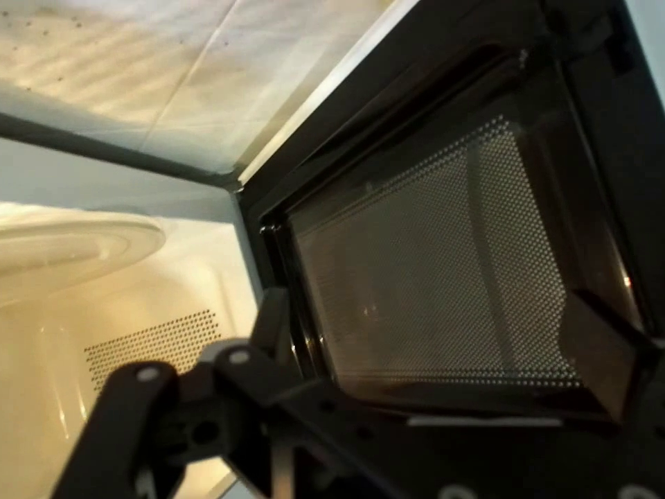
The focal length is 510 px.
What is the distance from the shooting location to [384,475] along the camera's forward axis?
0.238 ft

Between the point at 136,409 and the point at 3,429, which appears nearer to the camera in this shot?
the point at 136,409

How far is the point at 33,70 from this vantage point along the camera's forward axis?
0.221m

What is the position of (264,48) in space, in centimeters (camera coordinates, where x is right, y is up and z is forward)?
(-3.5, 10.5, 26.5)

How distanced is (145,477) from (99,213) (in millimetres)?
220

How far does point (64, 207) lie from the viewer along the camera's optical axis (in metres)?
0.249

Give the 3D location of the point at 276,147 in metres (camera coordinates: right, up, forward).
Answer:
(-0.048, 0.085, 0.427)

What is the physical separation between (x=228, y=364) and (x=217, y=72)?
0.206 m

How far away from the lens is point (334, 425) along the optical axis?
0.282ft

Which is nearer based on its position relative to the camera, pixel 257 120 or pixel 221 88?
pixel 221 88

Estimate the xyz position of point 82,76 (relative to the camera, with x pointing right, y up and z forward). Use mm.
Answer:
(-117, 81, 238)

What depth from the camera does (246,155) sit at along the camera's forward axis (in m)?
0.426

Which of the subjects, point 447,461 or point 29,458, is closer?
point 447,461

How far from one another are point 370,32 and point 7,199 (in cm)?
20.0

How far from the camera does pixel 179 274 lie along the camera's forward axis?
0.473 metres

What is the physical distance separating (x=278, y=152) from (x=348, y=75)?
10.2 cm

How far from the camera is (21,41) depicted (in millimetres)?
201

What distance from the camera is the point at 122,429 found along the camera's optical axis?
90 millimetres

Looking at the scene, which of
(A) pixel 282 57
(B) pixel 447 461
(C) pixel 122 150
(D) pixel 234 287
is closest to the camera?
(B) pixel 447 461

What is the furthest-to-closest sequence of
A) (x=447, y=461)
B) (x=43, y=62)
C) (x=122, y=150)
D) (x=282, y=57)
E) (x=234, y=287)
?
(x=234, y=287) > (x=122, y=150) > (x=282, y=57) > (x=43, y=62) > (x=447, y=461)

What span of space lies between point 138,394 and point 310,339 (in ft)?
1.215

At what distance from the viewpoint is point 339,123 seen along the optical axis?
34.8 centimetres

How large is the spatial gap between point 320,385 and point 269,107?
0.912 feet
